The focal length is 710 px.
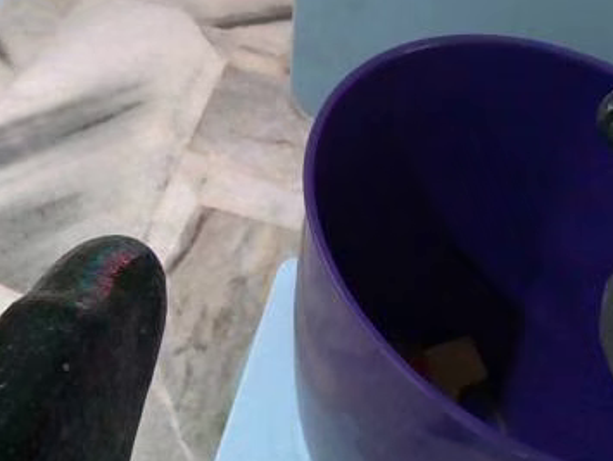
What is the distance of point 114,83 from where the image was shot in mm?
1221

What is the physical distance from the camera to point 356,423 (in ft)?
1.150

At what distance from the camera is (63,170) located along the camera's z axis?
1085mm

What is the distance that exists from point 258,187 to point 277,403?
22.33 inches

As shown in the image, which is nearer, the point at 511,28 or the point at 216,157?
the point at 511,28

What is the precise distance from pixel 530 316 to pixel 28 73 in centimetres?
97.6

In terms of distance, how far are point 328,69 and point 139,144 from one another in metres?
0.665

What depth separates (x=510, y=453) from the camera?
250mm

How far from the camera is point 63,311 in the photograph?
0.251 feet

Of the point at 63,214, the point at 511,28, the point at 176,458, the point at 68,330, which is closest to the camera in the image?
the point at 68,330

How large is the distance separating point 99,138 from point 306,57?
684 millimetres

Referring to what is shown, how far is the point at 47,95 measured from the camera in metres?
1.179

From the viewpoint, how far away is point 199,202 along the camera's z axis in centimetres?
108.3

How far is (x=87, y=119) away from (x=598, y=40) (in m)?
0.877

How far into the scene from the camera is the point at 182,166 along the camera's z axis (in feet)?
3.691

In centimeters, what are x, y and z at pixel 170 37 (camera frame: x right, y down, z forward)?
(-25.5, -36.4, 132.4)

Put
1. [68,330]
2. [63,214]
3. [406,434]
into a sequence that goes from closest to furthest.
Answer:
[68,330], [406,434], [63,214]

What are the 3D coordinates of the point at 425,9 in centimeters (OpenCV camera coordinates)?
(8.5, -15.8, 49.7)

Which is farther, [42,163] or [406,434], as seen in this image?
[42,163]

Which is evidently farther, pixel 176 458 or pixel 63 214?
pixel 63 214

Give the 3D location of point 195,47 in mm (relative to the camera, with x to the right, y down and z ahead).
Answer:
(-205, -342, 1313)

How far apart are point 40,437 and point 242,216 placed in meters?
1.017

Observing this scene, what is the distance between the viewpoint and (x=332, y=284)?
0.977 feet
